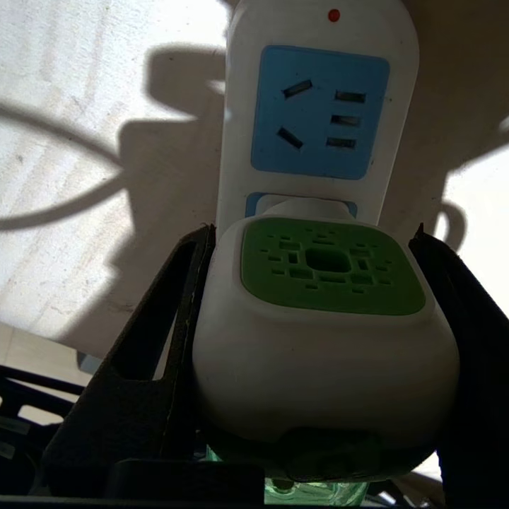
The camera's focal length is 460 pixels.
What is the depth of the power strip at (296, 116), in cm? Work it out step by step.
Physical size ~ 4.5 cm
Endpoints: (225, 112), (404, 123)
Size in the image = sqrt((404 - 225)**2 + (123 - 112)**2) = 179 px
Distance = focal length * physical size / size in the image = 460 * 4.5 / 179 = 11.6 cm
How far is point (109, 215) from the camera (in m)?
0.19
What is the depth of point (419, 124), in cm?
16.8
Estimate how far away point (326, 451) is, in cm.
7.3
